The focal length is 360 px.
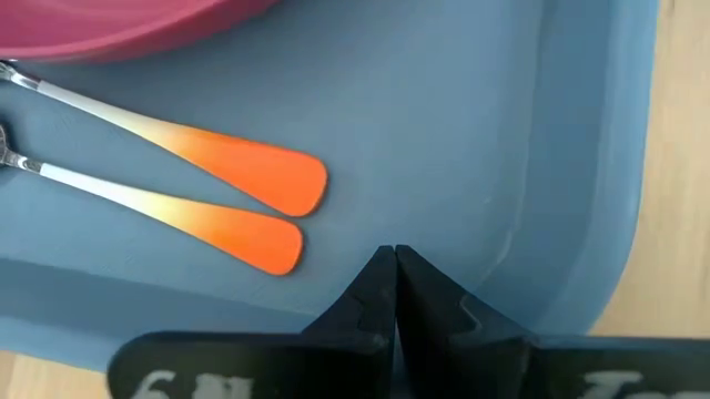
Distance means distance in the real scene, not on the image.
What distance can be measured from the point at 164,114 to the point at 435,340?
4.53 inches

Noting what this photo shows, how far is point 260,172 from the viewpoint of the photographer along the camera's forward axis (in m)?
0.12

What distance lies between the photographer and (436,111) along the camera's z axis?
4.63 inches

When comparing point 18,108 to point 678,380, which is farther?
point 18,108

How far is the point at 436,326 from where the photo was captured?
65mm

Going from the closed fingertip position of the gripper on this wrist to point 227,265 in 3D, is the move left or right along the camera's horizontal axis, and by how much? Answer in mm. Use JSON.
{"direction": "left", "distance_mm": 55}

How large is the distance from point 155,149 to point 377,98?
0.08 meters

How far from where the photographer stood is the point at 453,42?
0.12 m

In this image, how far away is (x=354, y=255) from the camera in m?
0.12

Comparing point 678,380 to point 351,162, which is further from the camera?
point 351,162

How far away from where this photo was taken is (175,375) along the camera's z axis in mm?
36

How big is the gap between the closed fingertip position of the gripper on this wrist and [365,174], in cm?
3.1

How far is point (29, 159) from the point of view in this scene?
0.13 meters

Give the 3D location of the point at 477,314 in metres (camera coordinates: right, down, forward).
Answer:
(0.022, 0.021, 0.066)

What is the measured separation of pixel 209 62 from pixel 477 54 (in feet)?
0.30

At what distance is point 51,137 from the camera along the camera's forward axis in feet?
0.42

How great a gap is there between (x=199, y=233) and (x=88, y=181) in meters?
0.04

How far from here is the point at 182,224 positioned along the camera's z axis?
0.12m

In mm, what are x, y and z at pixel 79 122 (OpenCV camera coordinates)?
(-99, -29, 126)

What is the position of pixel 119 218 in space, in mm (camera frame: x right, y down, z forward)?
(-84, 6, 125)

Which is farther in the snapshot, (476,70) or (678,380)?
(476,70)

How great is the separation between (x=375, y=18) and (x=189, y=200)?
0.290ft

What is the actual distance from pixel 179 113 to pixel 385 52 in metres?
0.07

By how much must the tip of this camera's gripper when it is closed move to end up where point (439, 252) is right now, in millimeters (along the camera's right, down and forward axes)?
(17, -3, 8)
